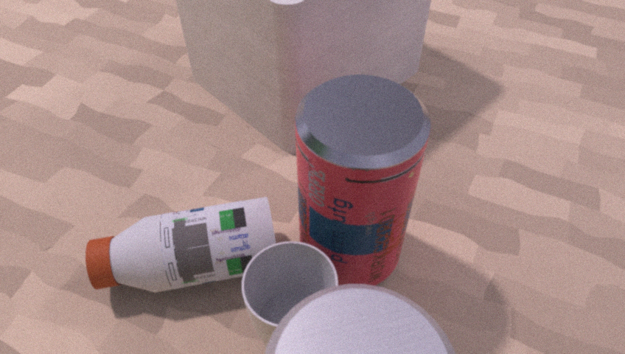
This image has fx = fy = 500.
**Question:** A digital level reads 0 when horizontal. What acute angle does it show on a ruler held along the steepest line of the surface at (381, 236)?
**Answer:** 90 deg.

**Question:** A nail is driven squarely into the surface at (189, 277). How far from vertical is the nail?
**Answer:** 84 deg.

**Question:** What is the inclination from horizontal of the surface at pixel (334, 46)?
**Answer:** 90 deg.

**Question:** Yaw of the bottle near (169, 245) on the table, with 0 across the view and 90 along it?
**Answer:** 12 deg.

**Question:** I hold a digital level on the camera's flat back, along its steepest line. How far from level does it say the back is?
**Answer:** 41 deg.

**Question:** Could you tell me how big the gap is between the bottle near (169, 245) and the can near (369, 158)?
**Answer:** 1.6 cm.

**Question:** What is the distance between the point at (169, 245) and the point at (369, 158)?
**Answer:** 13.2 cm.

